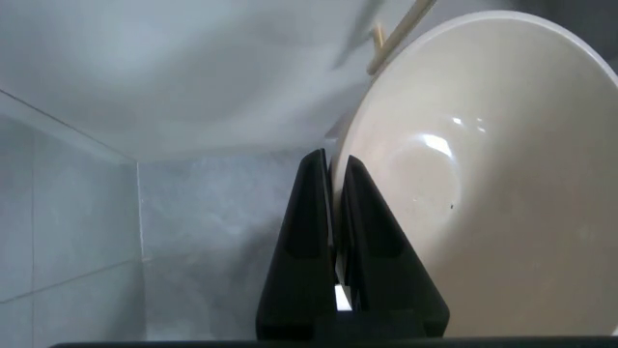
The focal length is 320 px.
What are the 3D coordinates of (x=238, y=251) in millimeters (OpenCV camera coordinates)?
(-177, 184, 793)

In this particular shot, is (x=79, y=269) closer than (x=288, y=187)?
Yes

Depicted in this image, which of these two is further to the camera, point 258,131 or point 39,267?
point 258,131

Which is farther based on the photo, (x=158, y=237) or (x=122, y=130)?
(x=158, y=237)

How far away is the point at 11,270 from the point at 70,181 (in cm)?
16.4

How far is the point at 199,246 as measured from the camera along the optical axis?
77.2 centimetres

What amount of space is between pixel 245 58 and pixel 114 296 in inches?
21.82

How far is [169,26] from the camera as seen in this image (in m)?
0.249

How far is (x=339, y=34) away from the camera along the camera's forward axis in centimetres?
28.9

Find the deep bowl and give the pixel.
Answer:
(483, 193)

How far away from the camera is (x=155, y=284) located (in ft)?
2.449

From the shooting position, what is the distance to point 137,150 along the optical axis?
62.0 centimetres

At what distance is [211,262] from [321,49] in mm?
627

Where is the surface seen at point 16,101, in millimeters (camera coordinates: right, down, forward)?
(-322, -85, 341)

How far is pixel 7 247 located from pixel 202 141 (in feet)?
1.077

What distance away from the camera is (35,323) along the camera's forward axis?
40.5 cm

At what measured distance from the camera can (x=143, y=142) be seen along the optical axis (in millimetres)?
569

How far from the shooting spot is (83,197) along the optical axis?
0.524 metres
